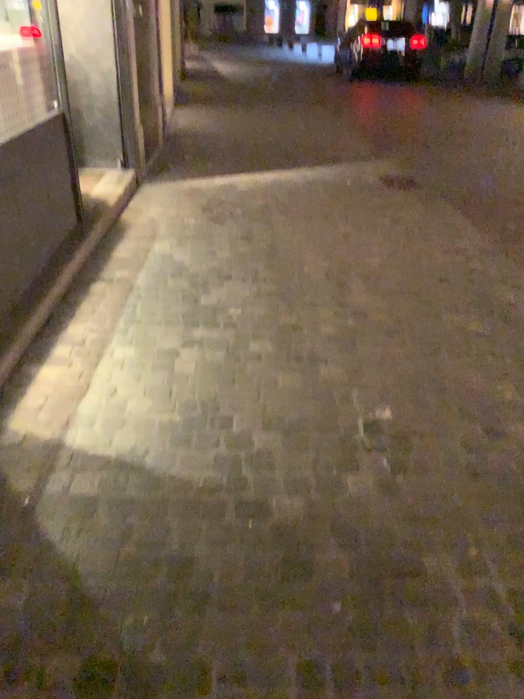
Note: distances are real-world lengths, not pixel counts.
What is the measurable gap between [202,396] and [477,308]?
175 centimetres

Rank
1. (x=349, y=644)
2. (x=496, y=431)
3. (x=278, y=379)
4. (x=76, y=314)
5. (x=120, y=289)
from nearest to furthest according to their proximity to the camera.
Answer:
(x=349, y=644) < (x=496, y=431) < (x=278, y=379) < (x=76, y=314) < (x=120, y=289)

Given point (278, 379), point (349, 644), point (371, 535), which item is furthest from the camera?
point (278, 379)

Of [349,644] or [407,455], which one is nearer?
[349,644]

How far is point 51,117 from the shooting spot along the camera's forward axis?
335 cm

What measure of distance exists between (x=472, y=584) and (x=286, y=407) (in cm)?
93

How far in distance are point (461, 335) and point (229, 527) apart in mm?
1712

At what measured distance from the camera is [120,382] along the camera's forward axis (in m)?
2.33

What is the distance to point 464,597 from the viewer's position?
1.53 metres

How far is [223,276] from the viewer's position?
341 centimetres

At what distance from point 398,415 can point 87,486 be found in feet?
3.87

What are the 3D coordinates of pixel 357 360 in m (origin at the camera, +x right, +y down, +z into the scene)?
(0.44, 0.08, 2.61)

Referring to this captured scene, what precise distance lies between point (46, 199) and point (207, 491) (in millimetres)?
2081

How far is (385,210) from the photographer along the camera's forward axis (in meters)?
4.81

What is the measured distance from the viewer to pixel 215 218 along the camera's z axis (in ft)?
14.3

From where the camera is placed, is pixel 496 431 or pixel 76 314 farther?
pixel 76 314

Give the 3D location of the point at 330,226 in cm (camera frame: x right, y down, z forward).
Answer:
(52, -87, 435)

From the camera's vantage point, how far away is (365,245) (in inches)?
159

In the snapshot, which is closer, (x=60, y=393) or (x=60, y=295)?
(x=60, y=393)

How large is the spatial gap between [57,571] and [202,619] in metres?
0.41

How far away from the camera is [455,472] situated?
78.0 inches

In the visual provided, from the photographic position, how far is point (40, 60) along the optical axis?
332cm

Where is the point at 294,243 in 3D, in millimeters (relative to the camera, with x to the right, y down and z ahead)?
(232, -679, 3982)
